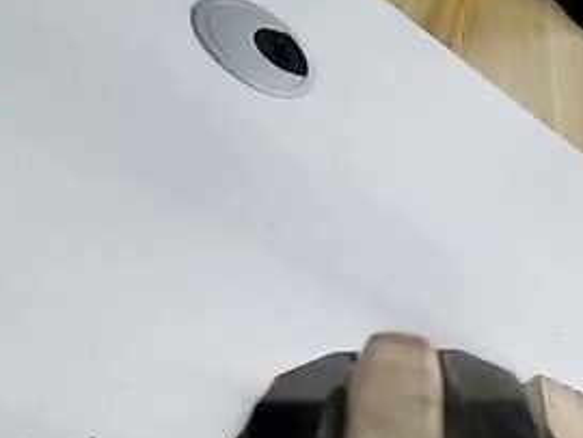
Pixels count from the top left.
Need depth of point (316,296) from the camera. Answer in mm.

It's about 236 millimetres away.

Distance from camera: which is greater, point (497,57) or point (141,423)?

That would be point (497,57).

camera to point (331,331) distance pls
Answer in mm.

Its depth is about 229 millimetres.

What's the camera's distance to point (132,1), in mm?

Close to 286 millimetres.

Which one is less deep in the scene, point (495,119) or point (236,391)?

That would be point (236,391).

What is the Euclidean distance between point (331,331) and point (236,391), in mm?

It's about 47 millimetres.

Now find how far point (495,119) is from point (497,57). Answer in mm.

Somewhere around 117 millimetres.

